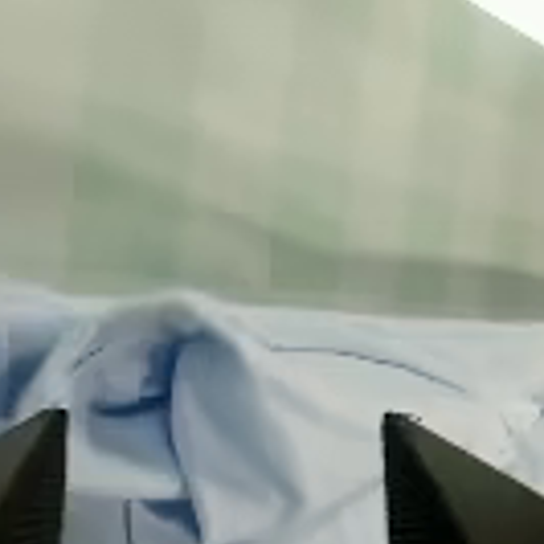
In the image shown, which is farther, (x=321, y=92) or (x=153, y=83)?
(x=321, y=92)

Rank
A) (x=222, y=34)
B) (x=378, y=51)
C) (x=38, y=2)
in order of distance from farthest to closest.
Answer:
1. (x=378, y=51)
2. (x=222, y=34)
3. (x=38, y=2)

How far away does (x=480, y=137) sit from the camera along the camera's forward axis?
1.288ft

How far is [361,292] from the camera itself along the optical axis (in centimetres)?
33.4

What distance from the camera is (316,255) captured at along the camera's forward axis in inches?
12.23

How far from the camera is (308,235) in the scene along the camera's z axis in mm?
306

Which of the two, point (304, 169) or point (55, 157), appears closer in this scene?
point (55, 157)

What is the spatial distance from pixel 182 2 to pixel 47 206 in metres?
0.067

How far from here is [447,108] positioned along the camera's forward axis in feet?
1.214

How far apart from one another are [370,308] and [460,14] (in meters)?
0.118

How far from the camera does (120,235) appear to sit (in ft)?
0.793

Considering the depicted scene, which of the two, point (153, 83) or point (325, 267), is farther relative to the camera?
point (325, 267)

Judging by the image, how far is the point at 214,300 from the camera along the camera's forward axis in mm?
273

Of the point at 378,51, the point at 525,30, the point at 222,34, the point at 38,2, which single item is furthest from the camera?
the point at 525,30

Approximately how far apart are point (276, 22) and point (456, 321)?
157 millimetres

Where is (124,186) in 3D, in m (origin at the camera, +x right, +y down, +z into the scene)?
(-0.036, -0.021, 0.241)

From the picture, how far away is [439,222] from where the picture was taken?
37.4 cm

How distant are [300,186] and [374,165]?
0.042 metres

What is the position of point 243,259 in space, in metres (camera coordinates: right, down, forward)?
(-0.008, -0.003, 0.281)

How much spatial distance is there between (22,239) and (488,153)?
236 millimetres

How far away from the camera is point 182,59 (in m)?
0.253

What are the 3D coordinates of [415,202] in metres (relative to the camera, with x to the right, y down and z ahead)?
(0.052, -0.025, 0.358)

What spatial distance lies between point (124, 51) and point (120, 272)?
2.11 inches
